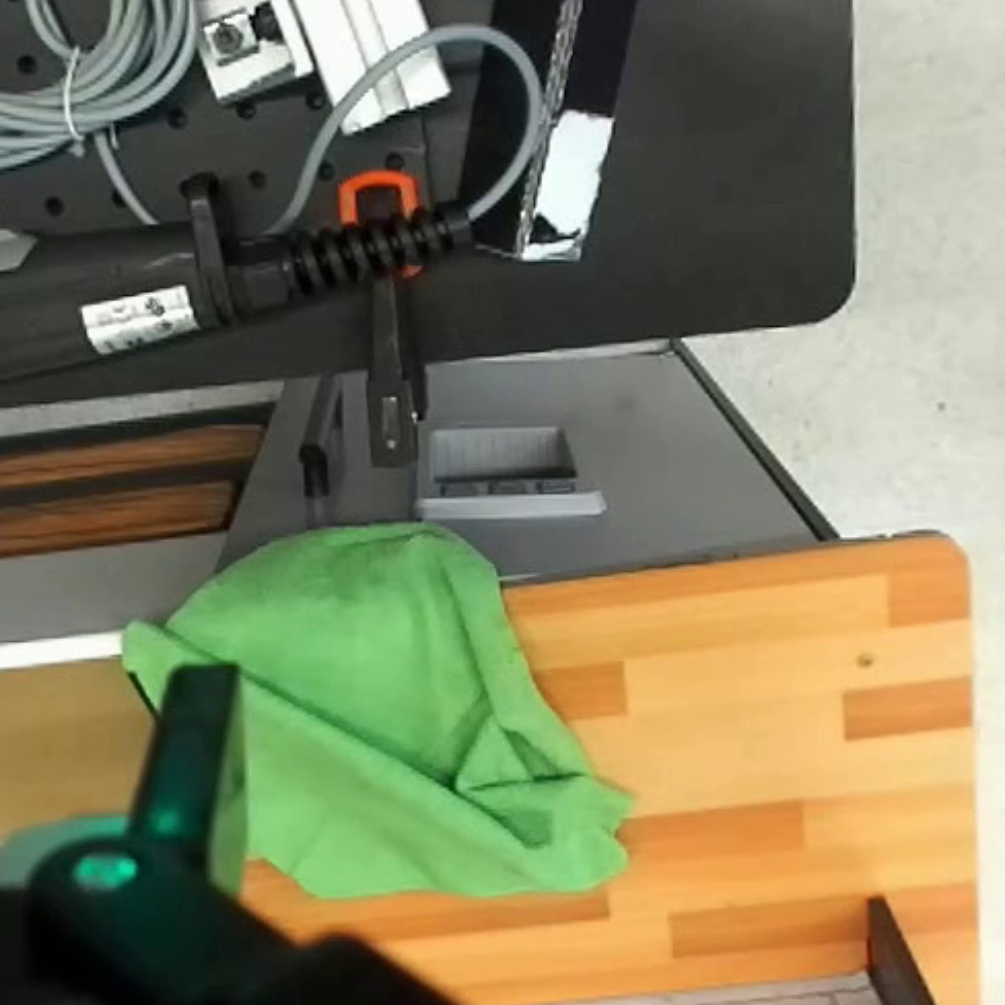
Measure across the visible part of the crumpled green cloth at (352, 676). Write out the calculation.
Physical size ~ 20.1 cm
Edges: (291, 537), (449, 895)
Size in the image = sqrt((449 - 291)**2 + (895 - 537)**2) = 391 px
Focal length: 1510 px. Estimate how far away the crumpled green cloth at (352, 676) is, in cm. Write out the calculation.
Depth = focal length * physical size / size in the image = 1510 * 20.1 / 391 = 77.6 cm
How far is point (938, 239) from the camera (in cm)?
124.3
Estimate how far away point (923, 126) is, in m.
1.214
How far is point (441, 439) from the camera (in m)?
1.009
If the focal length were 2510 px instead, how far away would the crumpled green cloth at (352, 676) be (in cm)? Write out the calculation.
Depth = focal length * physical size / size in the image = 2510 * 20.1 / 391 = 129.0 cm
